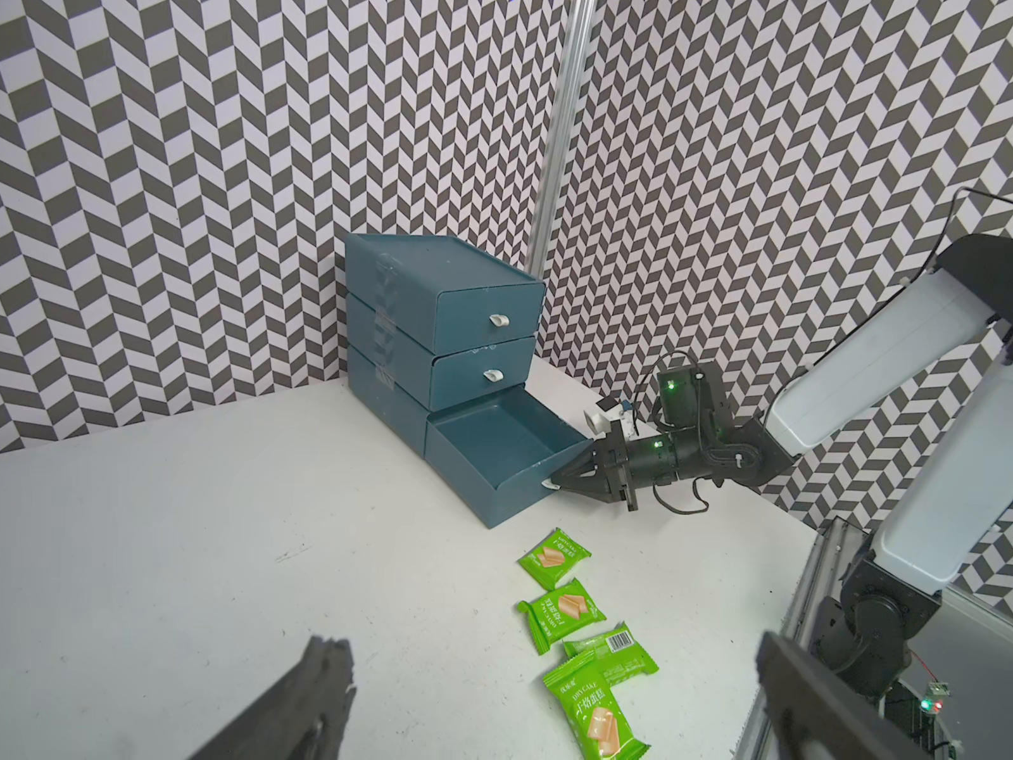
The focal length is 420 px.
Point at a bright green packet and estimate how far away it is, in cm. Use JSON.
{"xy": [562, 610], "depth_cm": 43.5}
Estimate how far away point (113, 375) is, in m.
0.493
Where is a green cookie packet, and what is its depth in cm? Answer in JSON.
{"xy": [549, 560], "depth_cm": 48.4}
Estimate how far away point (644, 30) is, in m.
0.717
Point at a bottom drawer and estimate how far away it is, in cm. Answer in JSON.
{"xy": [499, 441], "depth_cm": 65.4}
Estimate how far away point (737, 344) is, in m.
0.740
